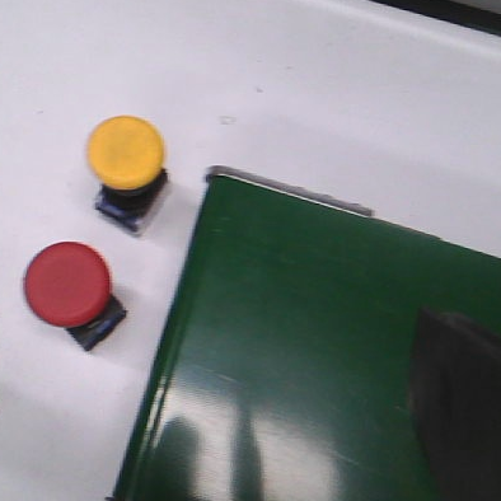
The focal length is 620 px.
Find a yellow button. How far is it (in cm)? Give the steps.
Position in the image: (125, 146)
Opposite edges: (88, 153), (163, 153)
Span in pixels = 163 − 88 = 75 px
Physical span ≈ 3.6 cm
Distance from the camera = focal length × physical span ÷ span in pixels = 620 × 3.6 ÷ 75 = 29.8 cm
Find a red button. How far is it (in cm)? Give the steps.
Position in the image: (69, 275)
Opposite edges: (59, 242), (75, 326)
Span in pixels = √((75 − 59)² + (326 − 242)²) = 86 px
Physical span ≈ 3.8 cm
Distance from the camera = focal length × physical span ÷ span in pixels = 620 × 3.8 ÷ 86 = 27.4 cm
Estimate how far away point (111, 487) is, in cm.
31.2
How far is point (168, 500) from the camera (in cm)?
25.0
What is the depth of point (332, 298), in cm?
28.2
